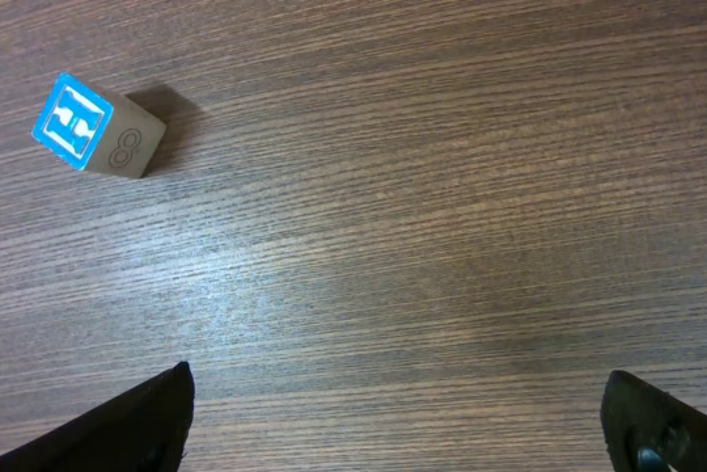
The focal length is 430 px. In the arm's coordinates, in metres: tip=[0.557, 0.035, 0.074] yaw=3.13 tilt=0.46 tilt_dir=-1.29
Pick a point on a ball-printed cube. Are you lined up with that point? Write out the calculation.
Ball-printed cube: at (94, 129)
Going straight down, the gripper lands at: (427, 321)
Gap right in the image ≈ -0.135 m
Gap up in the image ≈ 0.078 m
Image right, in the arm's axes = (cos(yaw), sin(yaw)) = (cos(3.13), sin(3.13)) = (-1.000, 0.012)
Image up, in the arm's axes = (-sin(yaw), cos(yaw)) = (-0.012, -1.000)
Move = gap right · image right + gap up · image up = -0.135 · (-1.000, 0.012) + 0.078 · (-0.012, -1.000) = (0.134, -0.080) m
New position = tip + move = (0.557, 0.035) + (0.134, -0.080) = (0.691, -0.045) m
Length of the move = √(0.134² + (-0.080)²) = 0.156 m
Lined up (within 0.02 m)? 0.156 ≥ 0.02, so no
